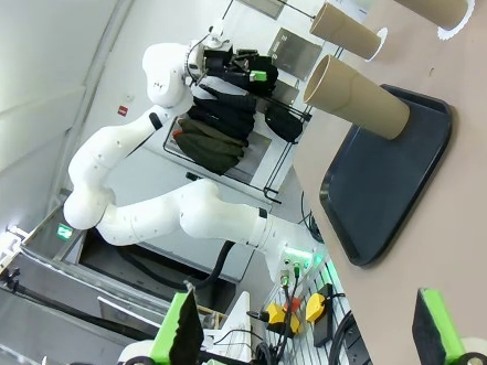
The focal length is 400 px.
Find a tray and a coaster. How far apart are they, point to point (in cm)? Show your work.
Tray: at (383, 176), depth: about 61.6 cm
Coaster: at (446, 33), depth: about 60.4 cm
Gap across the image: about 26.8 cm
Depth gap = 61.6 - 60.4 = 1.2 cm
Total distance = sqrt(gap across the image^2 + depth gap^2) = sqrt(26.8^2 + 1.2^2) = 26.8 cm
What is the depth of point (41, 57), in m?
2.67
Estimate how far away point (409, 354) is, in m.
0.39
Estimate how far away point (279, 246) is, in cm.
107.1
